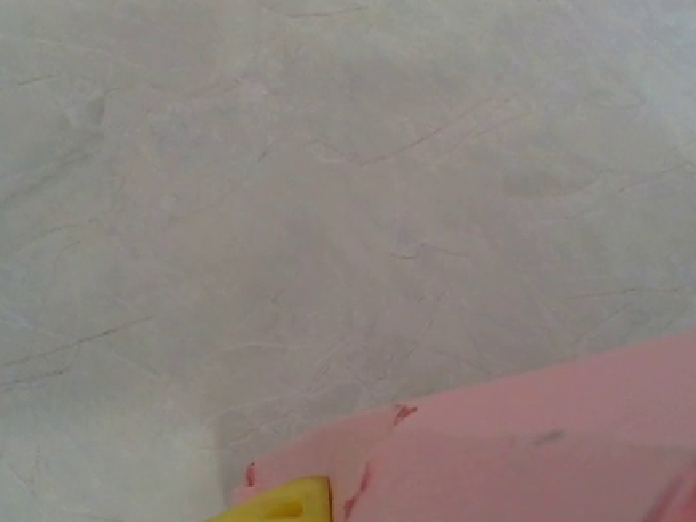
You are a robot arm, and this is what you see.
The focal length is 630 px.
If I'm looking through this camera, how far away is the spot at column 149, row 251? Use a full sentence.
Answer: From the lens, the spot at column 149, row 251 is about 19.9 centimetres away.
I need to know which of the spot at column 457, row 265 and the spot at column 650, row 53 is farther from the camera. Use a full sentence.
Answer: Of the spot at column 457, row 265 and the spot at column 650, row 53, the one sitting further away is the spot at column 650, row 53.
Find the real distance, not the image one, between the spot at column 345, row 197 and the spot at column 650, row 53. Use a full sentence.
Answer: The estimated distance from the spot at column 650, row 53 to the spot at column 345, row 197 is 18.9 centimetres.
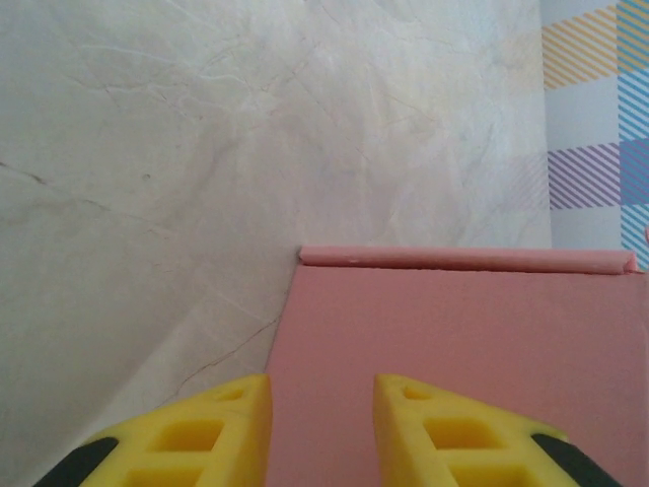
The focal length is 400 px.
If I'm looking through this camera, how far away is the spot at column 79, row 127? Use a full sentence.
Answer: From the lens, the spot at column 79, row 127 is about 9.3 centimetres away.
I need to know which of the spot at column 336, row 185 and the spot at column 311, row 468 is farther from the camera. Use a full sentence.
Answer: Of the spot at column 336, row 185 and the spot at column 311, row 468, the one sitting further away is the spot at column 336, row 185.
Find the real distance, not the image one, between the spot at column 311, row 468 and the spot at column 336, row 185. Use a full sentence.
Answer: The estimated distance from the spot at column 336, row 185 to the spot at column 311, row 468 is 10.5 centimetres.
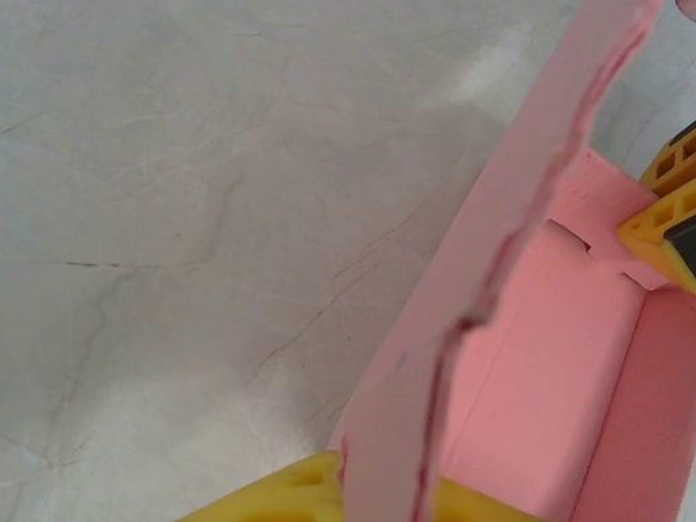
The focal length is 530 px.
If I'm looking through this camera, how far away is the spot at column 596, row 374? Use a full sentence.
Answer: From the lens, the spot at column 596, row 374 is about 22.7 centimetres away.
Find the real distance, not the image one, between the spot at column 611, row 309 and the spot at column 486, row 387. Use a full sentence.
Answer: The estimated distance from the spot at column 486, row 387 to the spot at column 611, row 309 is 7.4 centimetres.
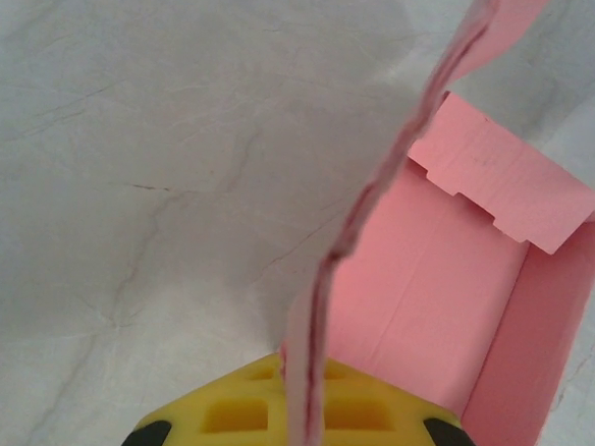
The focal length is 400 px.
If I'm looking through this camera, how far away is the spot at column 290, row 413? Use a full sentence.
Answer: From the lens, the spot at column 290, row 413 is about 6.5 centimetres away.
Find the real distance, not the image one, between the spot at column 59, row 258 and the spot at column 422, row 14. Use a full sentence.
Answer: The estimated distance from the spot at column 422, row 14 to the spot at column 59, row 258 is 26.4 centimetres.
